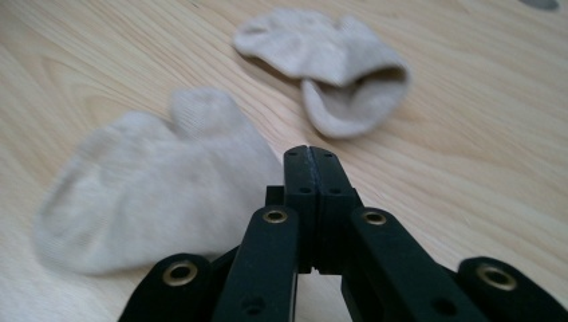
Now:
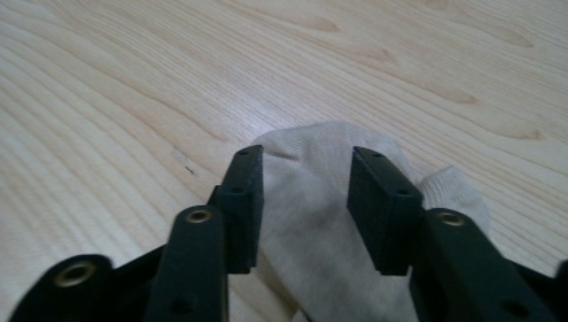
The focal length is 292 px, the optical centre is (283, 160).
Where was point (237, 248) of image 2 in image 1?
on the gripper
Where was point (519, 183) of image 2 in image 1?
[381, 31]
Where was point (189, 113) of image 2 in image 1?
out of view
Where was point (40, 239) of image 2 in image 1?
[104, 20]
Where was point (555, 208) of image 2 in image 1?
[398, 41]
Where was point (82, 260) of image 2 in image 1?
on the gripper
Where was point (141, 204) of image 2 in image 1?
[165, 13]
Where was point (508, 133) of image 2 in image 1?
[380, 13]
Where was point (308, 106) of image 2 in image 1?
out of view
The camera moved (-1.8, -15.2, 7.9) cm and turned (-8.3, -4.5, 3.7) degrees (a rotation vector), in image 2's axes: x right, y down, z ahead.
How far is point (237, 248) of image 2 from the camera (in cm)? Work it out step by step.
Match in image 1: it moves with the camera, so can't triangulate
Depth by eye ≈ 7.3 cm
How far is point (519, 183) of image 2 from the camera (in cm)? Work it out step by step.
Match in image 1: (381, 31)
Lens distortion: small
Without the rotation = (381, 31) rotated by (8.3, 4.5, -3.7) degrees = (406, -36)
Shift in y = -36 - 183 = -219 px
Pixels from centre = -36 - 160 = -196 px
Depth = (focal length * move down - pixels from centre * move ahead) / shift = (292 * (-15.2) - (-196) * 7.9) / (-219) = (-4438.4 - (-1548.4)) / (-219) = -2890 / (-219) = 13.2 cm
